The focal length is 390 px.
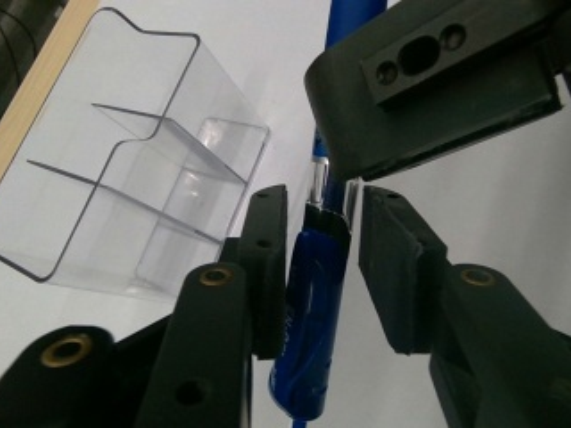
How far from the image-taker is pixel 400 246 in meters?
0.08

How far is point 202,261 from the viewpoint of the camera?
9.15 inches

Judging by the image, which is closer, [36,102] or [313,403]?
[313,403]

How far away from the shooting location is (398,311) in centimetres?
7.6

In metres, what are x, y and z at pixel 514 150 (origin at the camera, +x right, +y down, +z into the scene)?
(0.120, -0.033, 0.197)

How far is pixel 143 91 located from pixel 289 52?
0.11 meters

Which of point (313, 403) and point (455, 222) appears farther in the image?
point (455, 222)

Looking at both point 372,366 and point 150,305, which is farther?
point 150,305

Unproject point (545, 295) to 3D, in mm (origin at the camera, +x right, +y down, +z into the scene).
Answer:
(119, 37, 172)

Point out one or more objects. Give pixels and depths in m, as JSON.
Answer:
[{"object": "pen", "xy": [313, 295], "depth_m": 0.087}, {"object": "organiser", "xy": [125, 170], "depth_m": 0.166}]

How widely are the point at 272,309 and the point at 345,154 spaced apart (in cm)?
3.2

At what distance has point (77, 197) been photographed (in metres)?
0.21

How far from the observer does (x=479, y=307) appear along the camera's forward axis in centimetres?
5.7

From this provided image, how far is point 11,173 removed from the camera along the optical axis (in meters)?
0.18

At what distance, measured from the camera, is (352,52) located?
6.6 cm

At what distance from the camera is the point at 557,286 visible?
6.76 inches

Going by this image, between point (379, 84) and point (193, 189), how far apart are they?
0.521ft
